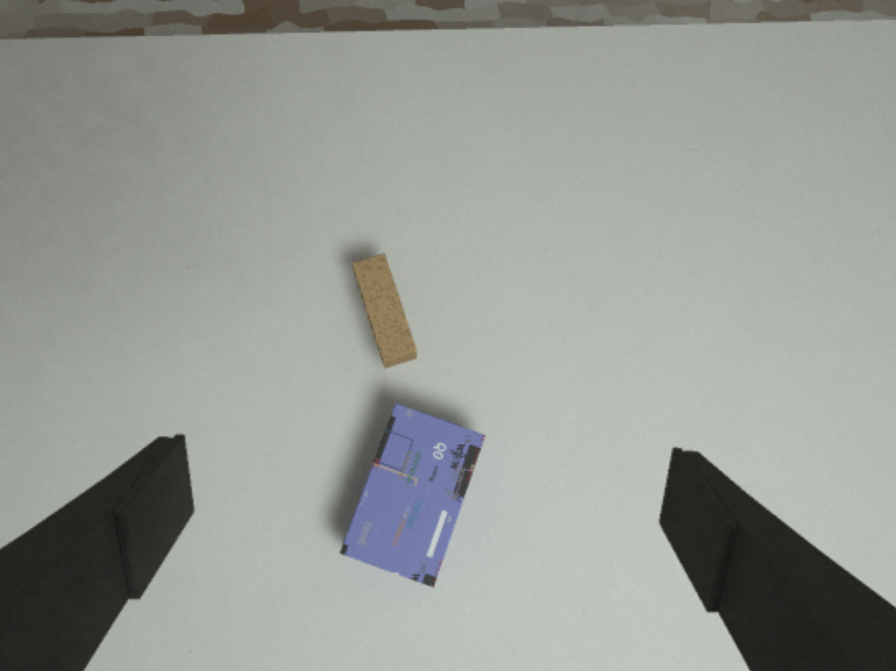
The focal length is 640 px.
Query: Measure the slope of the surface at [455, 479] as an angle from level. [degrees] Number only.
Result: 0
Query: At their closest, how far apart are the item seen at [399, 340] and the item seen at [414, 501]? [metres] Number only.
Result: 0.03
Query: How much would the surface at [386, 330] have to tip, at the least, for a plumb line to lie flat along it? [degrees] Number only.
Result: 90
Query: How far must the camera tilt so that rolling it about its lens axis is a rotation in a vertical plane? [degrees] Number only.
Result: 76
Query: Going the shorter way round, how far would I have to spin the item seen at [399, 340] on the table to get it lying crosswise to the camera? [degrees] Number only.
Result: 72
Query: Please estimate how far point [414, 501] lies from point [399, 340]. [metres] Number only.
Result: 0.12
